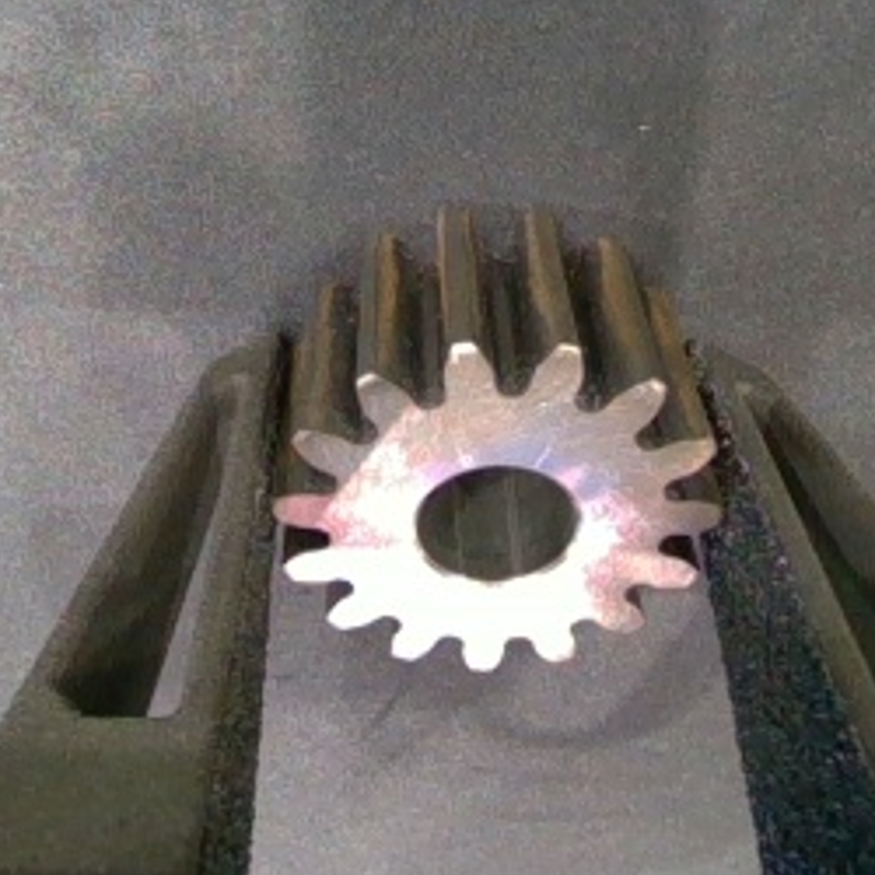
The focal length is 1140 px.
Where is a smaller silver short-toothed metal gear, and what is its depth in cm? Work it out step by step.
Pixel: (512, 491)
Edges: (291, 433), (711, 451)
Size in pixels = √((711 − 291)² + (451 − 433)²) = 420 px
Actual size ≈ 3.9 cm
Distance = focal length × actual size / size in pixels = 1140 × 3.9 / 420 = 10.6 cm
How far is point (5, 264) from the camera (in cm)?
11.7
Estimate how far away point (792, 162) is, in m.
0.110
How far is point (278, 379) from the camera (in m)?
0.119
